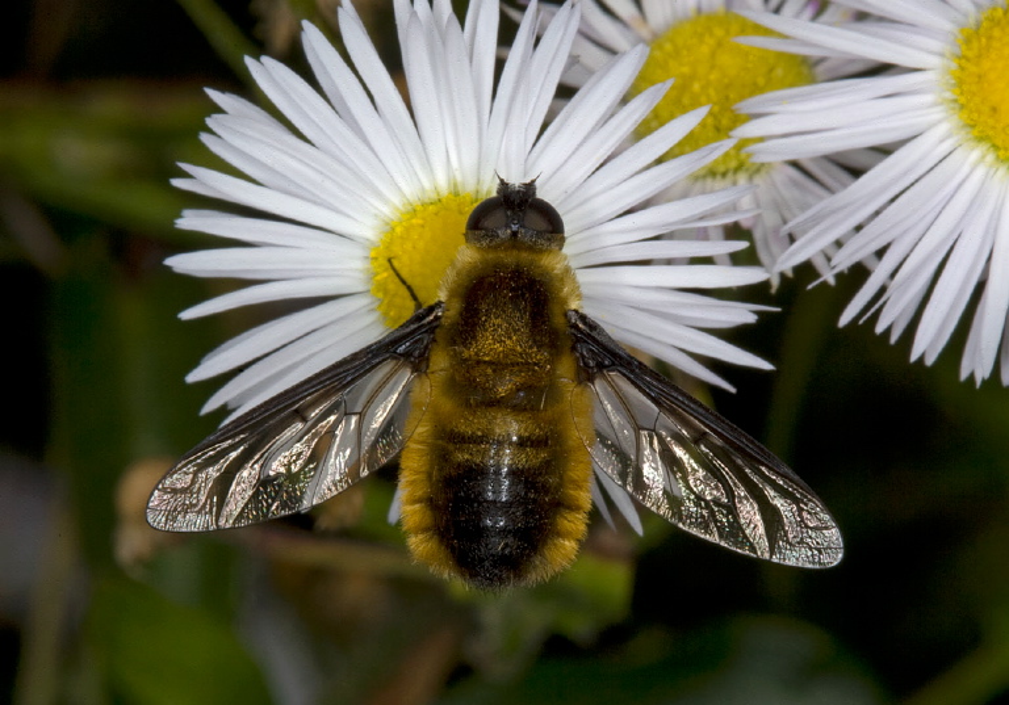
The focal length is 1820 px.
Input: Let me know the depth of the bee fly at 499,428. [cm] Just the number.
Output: 6.0
